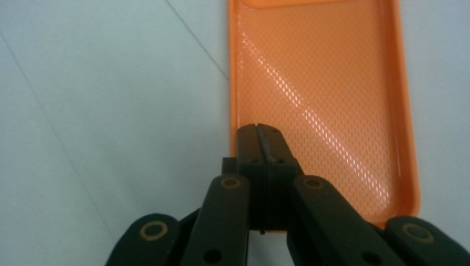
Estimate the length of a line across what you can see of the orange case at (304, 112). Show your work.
Actual size ≈ 8.1 cm
Endpoints: (230, 114), (409, 111)
Apparent size = √((409 − 230)² + (114 − 111)²) = 179 px
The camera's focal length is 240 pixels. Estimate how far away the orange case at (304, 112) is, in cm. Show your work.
Distance from the camera = focal length × actual size / apparent size = 240 × 8.1 / 179 = 10.9 cm
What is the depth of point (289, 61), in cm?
11.1
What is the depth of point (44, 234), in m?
0.123
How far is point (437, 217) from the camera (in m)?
0.101
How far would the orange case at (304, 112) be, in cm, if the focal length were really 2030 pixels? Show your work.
Distance from the camera = focal length × actual size / apparent size = 2030 × 8.1 / 179 = 91.9 cm
